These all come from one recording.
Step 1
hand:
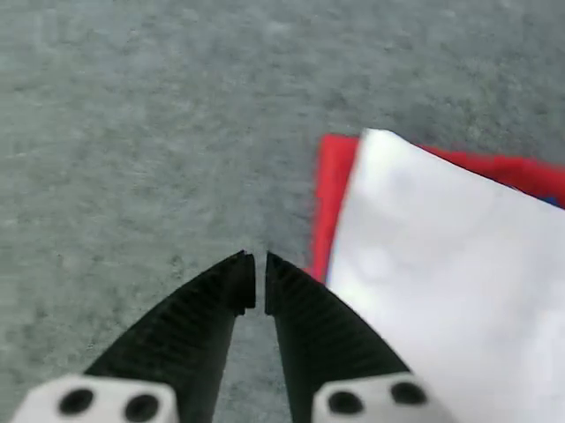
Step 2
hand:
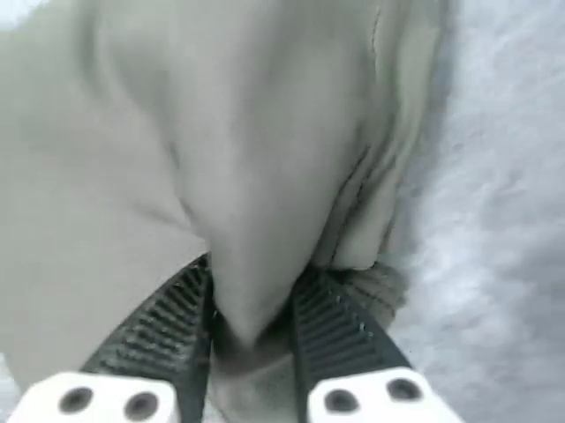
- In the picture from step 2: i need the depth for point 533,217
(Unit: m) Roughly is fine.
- 0.14 m
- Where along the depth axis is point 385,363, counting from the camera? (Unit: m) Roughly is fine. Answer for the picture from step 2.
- 0.08 m
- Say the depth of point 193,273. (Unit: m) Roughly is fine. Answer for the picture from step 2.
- 0.12 m
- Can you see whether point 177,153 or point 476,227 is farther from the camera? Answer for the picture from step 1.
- point 177,153
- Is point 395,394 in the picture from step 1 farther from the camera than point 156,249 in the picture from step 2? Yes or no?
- no
